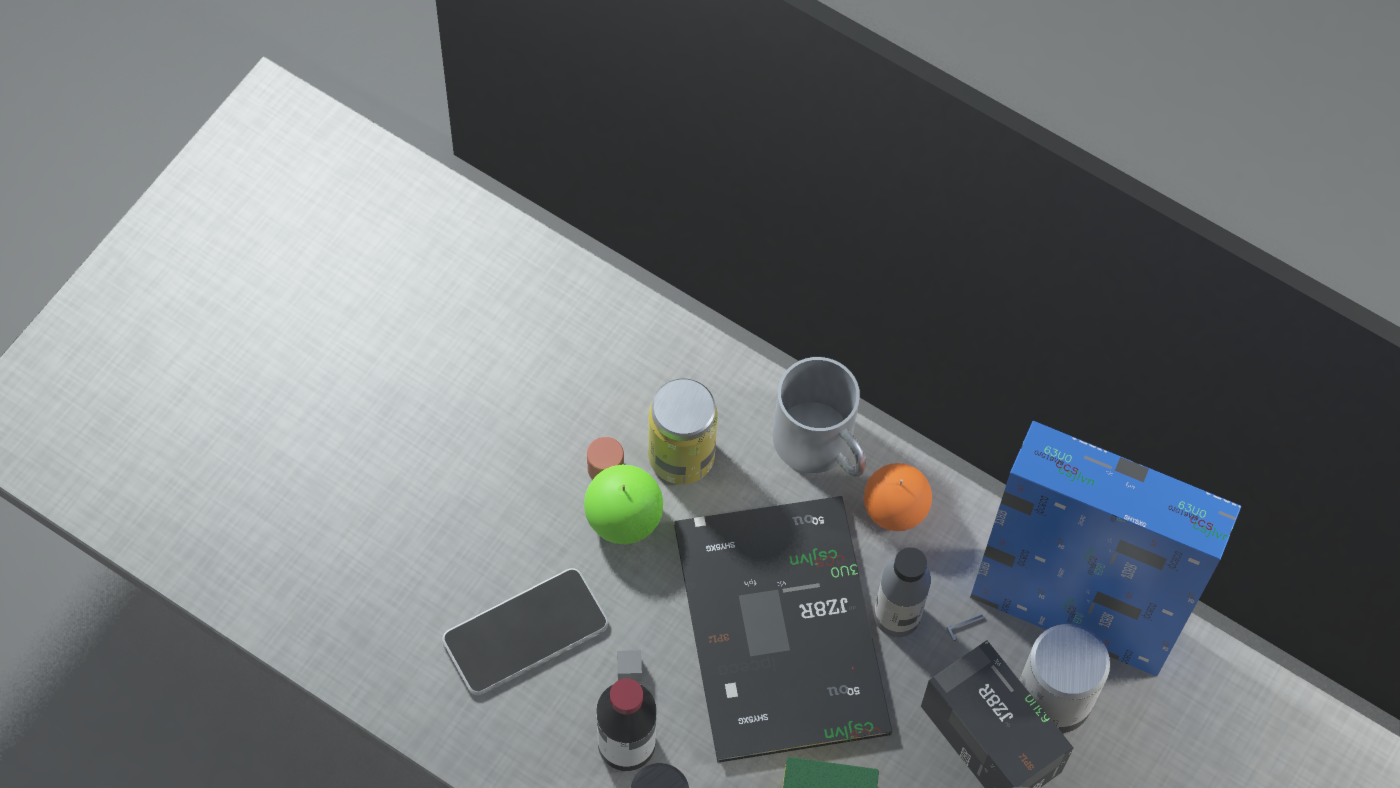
How far is the mug at pixel (818, 417) from me, looking through this camera? Give it in m.

2.66

Camera-to-box at pixel (1101, 547) range? Give it in m.

2.36

I need to know: is the spot at pixel (1324, 485) over 1.3 metres from the camera? Yes or no?

yes

how far is the can at pixel (1066, 673) from the mug at pixel (818, 417) in real life
Give it in m.

0.39

What's the depth to the can at pixel (1066, 673)? Give it in m.

2.44

I'd like the distance from the camera to the spot at pixel (685, 540). Give it in m.

2.59

how far away is the spot at pixel (691, 407) from the camera in this shot
Give it in m.

2.54

How far off is the spot at pixel (1054, 546) from whoever took this picture? Give it in m.

2.40

